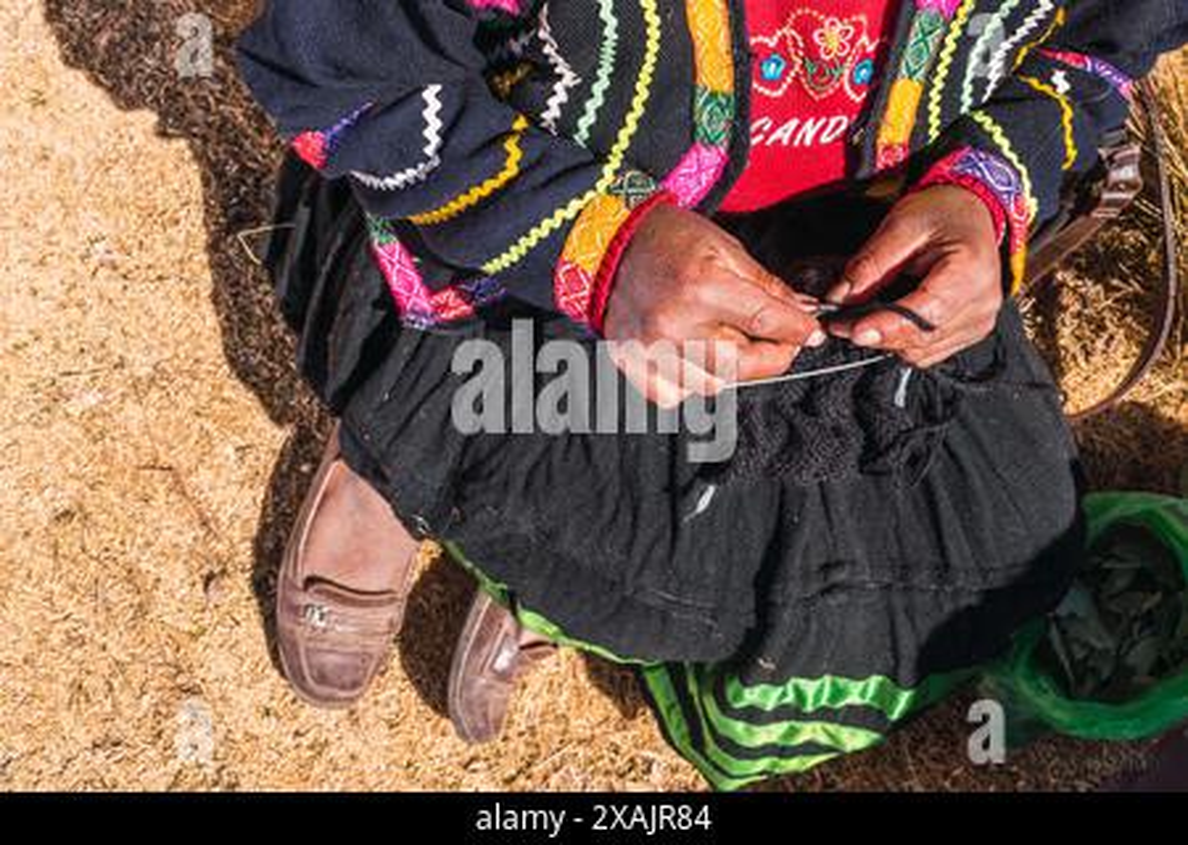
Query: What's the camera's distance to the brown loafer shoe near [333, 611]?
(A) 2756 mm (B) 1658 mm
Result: (B)
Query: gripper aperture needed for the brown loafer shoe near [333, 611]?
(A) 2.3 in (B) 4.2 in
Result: (B)
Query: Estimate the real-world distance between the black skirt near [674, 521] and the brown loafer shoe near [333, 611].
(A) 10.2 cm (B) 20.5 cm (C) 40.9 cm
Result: (C)
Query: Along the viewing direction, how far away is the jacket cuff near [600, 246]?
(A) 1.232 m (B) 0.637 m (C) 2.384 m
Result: (A)
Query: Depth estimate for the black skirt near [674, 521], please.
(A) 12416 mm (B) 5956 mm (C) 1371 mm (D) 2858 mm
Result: (C)
